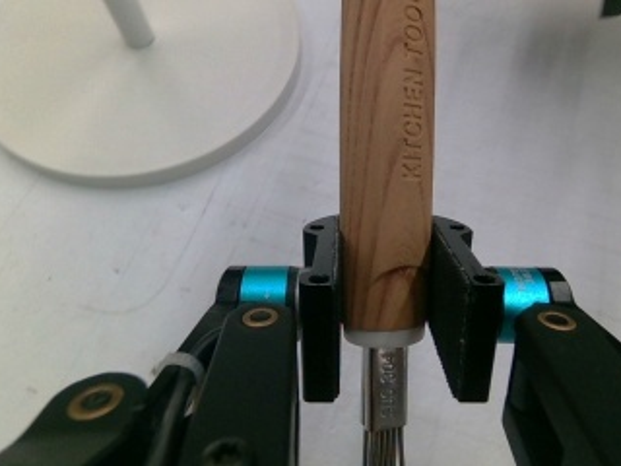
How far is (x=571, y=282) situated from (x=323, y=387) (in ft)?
0.64

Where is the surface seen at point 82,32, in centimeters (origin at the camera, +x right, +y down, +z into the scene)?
(-14.9, -13.2, 28.8)

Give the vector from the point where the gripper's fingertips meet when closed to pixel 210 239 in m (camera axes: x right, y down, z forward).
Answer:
(-0.073, -0.004, 0.124)

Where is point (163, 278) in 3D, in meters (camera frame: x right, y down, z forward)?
(-0.077, 0.024, 0.229)

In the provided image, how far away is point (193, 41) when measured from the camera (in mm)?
282

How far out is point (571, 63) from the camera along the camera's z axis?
0.28 m

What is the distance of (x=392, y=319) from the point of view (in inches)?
3.60

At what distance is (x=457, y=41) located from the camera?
0.29 meters

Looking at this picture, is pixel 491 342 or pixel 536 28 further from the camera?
pixel 536 28

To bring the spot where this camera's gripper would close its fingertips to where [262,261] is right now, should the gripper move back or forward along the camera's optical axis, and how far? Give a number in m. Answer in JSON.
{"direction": "forward", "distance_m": 0.118}

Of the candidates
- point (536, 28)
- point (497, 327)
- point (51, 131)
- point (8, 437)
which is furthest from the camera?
point (536, 28)

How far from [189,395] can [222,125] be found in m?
0.21

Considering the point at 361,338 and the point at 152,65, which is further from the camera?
the point at 152,65

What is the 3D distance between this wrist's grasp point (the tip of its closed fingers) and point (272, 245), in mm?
128

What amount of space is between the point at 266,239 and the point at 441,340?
159 millimetres

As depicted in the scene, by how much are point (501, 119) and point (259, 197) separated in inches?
6.44

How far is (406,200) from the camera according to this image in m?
0.09

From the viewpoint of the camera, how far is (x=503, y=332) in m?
0.08

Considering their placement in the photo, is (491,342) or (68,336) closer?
(491,342)

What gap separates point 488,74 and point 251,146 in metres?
0.17

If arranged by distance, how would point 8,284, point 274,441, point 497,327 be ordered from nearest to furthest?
point 274,441
point 497,327
point 8,284

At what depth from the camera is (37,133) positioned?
256 mm

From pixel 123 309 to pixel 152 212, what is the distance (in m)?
0.06

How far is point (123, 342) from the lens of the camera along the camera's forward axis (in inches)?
8.50

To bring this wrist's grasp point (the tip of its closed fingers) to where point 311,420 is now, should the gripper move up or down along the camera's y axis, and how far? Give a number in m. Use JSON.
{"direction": "down", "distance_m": 0.080}

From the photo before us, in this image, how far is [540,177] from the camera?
246 mm

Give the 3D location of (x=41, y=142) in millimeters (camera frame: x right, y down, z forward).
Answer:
(-154, -52, 253)
